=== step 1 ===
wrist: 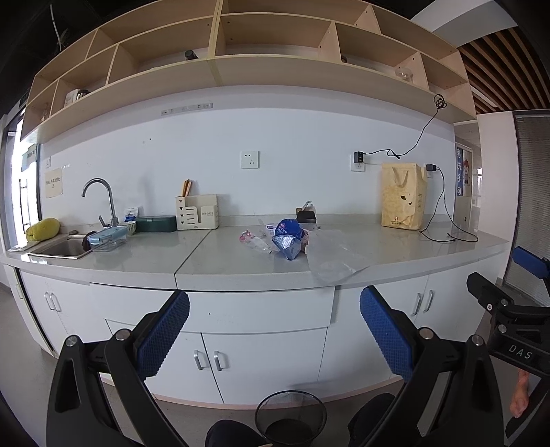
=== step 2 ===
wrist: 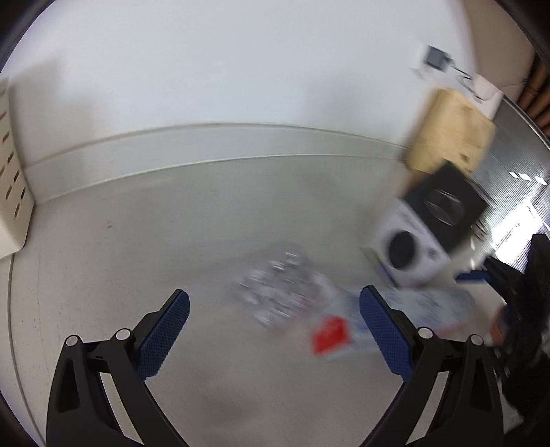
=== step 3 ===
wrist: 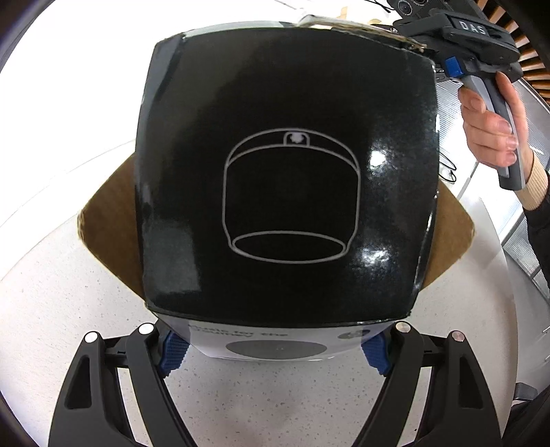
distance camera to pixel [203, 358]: 11.5 centimetres
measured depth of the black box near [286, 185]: 4.6 centimetres
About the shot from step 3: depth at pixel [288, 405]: 9.9 centimetres
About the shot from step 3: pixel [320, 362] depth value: 12.2 centimetres
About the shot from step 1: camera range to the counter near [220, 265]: 57.3 centimetres
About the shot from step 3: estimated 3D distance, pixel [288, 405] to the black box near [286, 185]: 13.1 centimetres
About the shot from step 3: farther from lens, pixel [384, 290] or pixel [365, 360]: pixel [365, 360]
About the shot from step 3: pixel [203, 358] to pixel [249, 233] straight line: 11.5 centimetres
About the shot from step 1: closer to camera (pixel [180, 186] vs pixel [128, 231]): pixel [128, 231]
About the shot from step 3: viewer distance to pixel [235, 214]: 4.7 centimetres
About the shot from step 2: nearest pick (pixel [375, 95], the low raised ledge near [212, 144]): the low raised ledge near [212, 144]
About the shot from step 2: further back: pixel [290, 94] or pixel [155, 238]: pixel [290, 94]
